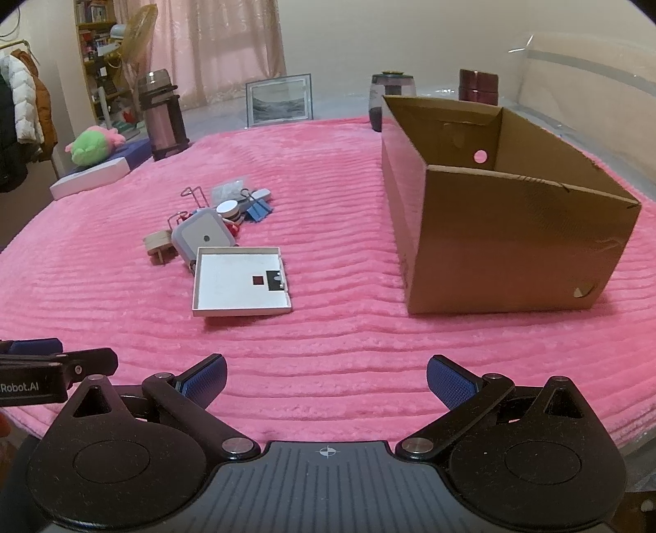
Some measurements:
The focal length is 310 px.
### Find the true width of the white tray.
roughly 3.5 inches

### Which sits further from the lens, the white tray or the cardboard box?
the white tray

